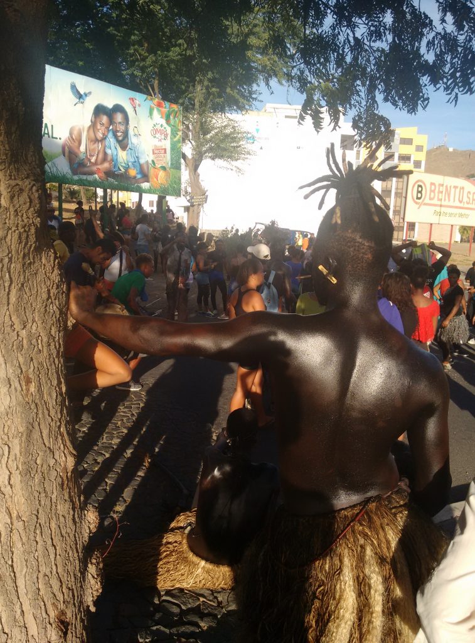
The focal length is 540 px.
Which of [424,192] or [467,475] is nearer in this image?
[467,475]

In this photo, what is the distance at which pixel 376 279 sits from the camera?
2.02 m

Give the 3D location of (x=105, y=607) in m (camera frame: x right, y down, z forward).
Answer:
(-0.74, 1.60, 3.01)

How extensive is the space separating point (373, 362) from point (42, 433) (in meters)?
1.13

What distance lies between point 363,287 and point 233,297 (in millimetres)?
4426

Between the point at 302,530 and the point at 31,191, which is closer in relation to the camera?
the point at 31,191

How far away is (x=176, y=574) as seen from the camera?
124 inches

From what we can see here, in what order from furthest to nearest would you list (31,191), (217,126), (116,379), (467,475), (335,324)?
(217,126) > (467,475) > (116,379) > (335,324) > (31,191)

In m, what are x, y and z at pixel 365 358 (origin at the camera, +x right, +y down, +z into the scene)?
(0.46, 0.13, 1.92)

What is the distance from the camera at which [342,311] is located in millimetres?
1990

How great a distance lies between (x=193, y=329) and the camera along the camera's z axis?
6.26 ft

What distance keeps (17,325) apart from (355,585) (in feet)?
4.59

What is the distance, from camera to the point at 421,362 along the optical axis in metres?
1.98

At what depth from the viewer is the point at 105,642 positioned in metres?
2.77

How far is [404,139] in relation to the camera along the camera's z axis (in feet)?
249

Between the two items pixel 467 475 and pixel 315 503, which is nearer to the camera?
pixel 315 503

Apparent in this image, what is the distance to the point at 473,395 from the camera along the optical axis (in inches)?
304

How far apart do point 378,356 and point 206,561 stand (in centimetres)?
181

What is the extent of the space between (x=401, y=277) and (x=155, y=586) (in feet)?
11.9

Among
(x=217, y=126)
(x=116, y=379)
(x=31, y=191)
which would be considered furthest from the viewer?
(x=217, y=126)

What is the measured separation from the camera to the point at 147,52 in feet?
46.3

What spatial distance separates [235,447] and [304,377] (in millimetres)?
1269

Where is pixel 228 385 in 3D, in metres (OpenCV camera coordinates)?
(-0.13, 0.91, 7.62)
